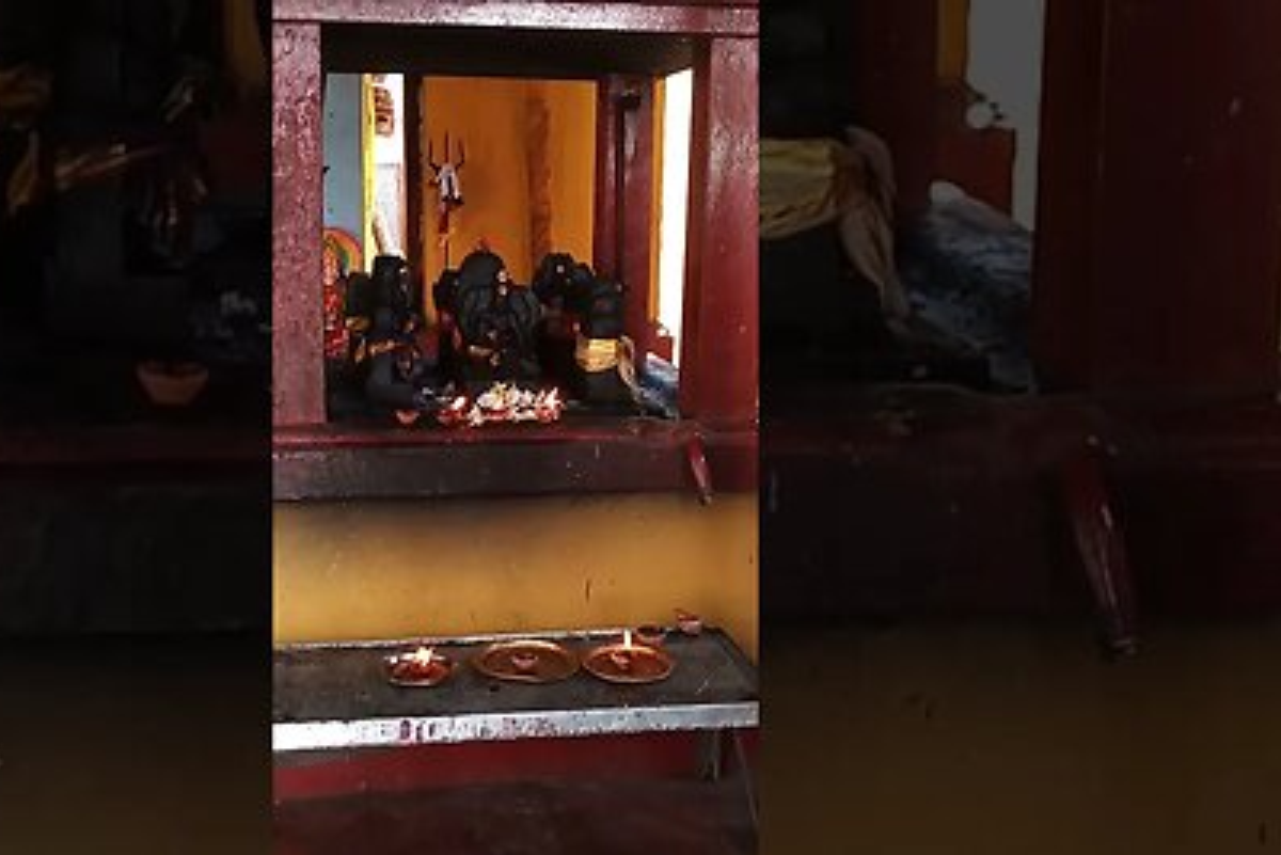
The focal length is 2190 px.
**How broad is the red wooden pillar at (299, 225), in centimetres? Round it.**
10 centimetres

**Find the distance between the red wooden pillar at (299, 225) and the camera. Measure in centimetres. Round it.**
Depth: 468 centimetres.

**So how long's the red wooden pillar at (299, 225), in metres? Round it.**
That's around 0.86 metres.

